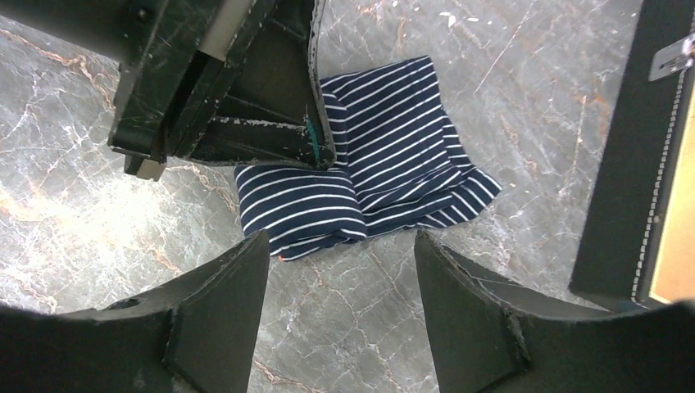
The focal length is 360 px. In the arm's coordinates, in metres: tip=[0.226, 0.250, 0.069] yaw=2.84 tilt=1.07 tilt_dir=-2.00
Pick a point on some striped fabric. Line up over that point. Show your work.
Striped fabric: at (404, 182)
Where the gripper would land: (327, 241)
Gap right in the image: about 0.047 m
Gap up in the image: about 0.035 m
Image right, in the arm's axes = (cos(yaw), sin(yaw)) = (cos(2.84), sin(2.84)) = (-0.955, 0.297)
Image up, in the arm's axes = (-sin(yaw), cos(yaw)) = (-0.297, -0.955)
Move = gap right * image right + gap up * image up = 0.047 * (-0.955, 0.297) + 0.035 * (-0.297, -0.955) = (-0.055, -0.019) m
New position = tip + move = (0.226, 0.250) + (-0.055, -0.019) = (0.171, 0.231) m
Distance to move = sqrt((-0.055)^2 + (-0.019)^2) = 0.058 m
Lined up already (within 0.02 m)? 0.058 >= 0.02, so no
